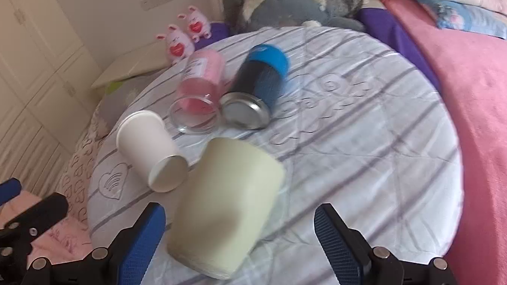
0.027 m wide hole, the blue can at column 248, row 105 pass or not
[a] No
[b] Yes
a

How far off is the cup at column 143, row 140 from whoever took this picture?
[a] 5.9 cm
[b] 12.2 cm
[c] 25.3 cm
c

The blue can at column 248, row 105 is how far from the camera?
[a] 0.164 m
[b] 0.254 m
b

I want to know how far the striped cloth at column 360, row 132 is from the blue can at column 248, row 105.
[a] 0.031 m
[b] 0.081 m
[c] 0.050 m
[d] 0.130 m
d

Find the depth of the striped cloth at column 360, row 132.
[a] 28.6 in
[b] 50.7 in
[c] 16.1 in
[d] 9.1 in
d

